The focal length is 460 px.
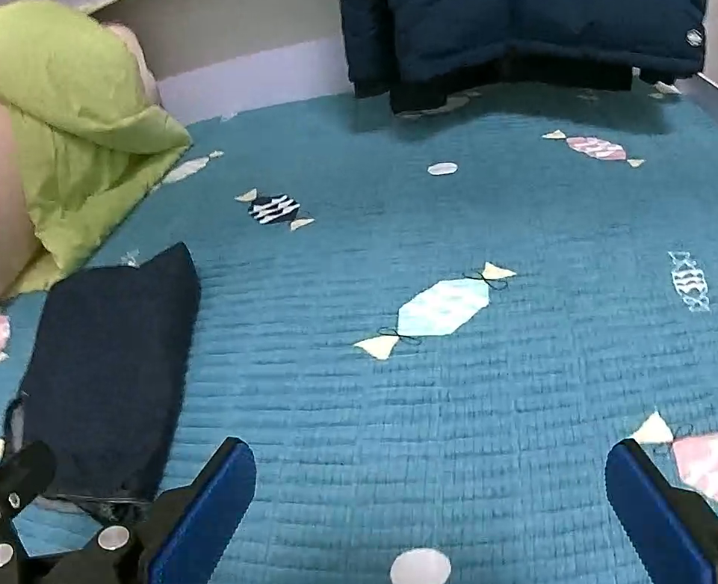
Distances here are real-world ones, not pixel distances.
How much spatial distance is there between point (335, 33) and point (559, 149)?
0.58 metres

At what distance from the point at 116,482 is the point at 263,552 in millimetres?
144

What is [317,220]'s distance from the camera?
0.63m

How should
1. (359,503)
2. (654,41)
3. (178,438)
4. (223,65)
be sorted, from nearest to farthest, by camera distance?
(359,503)
(178,438)
(654,41)
(223,65)

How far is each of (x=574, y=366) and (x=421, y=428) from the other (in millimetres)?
148

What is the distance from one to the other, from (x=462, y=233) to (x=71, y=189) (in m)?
0.66

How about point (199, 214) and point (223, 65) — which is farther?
point (223, 65)

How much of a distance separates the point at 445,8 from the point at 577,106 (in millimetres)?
369

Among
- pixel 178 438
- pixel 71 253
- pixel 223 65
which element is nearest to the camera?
pixel 178 438

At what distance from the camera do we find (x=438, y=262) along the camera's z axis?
513 millimetres

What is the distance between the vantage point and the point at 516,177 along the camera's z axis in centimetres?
61.1

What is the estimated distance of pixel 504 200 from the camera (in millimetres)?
578

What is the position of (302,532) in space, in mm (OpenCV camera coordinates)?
(-48, 183, 320)

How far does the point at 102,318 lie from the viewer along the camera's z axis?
19.24 inches

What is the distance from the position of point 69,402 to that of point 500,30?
0.76 m

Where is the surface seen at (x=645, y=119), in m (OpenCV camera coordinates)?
(0.520, -0.334, 0.693)

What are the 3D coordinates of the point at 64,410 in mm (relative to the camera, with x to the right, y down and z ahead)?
(-326, 120, 415)

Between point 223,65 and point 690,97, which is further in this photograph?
point 223,65

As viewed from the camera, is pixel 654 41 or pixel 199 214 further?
pixel 199 214

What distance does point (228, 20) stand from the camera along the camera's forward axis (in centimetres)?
90.7

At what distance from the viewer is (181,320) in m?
0.50

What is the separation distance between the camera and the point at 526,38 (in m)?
0.60

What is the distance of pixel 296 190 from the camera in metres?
0.70
